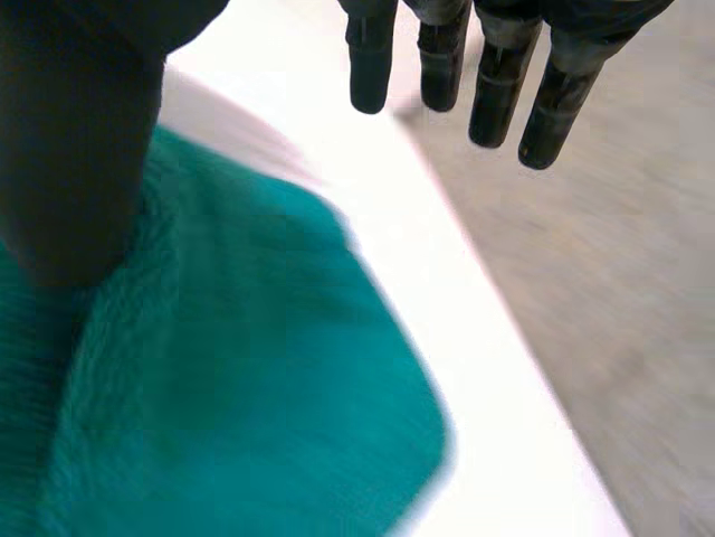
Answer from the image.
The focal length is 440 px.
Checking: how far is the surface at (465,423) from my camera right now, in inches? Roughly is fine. Its depth is about 16 inches.
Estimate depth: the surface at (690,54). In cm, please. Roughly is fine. Maybe 59 centimeters.
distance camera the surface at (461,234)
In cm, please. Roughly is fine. Looks like 73 centimeters.
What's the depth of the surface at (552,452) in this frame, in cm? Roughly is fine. Maybe 49 centimeters.
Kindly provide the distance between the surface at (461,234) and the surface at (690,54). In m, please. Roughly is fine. ~0.39 meters
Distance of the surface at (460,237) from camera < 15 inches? No
